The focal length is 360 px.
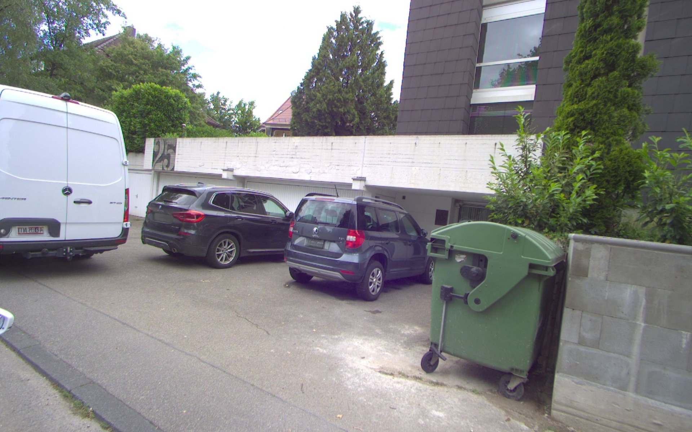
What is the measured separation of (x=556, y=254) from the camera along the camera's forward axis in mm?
2986

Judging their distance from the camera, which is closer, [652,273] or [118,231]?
[652,273]

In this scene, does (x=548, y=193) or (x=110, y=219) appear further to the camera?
(x=110, y=219)

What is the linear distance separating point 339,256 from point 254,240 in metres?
2.92

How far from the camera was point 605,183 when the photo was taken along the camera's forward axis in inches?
165

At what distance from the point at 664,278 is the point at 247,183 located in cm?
1234

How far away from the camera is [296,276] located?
21.7 ft

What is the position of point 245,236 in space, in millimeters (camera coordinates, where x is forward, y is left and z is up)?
(7624, 2190, -225)

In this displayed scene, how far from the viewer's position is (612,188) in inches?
165

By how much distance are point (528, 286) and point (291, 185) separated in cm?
987

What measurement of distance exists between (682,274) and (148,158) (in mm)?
17250

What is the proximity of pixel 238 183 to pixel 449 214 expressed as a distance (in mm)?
7744

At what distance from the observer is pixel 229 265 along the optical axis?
24.1 feet

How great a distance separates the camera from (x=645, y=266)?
255 cm

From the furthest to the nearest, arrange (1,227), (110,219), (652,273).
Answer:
(110,219) → (1,227) → (652,273)

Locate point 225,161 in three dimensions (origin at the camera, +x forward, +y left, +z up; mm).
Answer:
(12899, 4416, 2260)

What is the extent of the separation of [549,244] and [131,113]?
18041 mm

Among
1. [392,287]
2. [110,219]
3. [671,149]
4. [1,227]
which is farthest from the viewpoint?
[392,287]

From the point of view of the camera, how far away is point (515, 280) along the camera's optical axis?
2870 millimetres

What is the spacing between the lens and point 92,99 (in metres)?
20.9

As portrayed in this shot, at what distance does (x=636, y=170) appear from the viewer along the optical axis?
4.05 m

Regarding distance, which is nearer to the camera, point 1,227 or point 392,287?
point 1,227

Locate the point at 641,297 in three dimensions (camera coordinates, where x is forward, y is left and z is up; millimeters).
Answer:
(2561, -2118, -497)
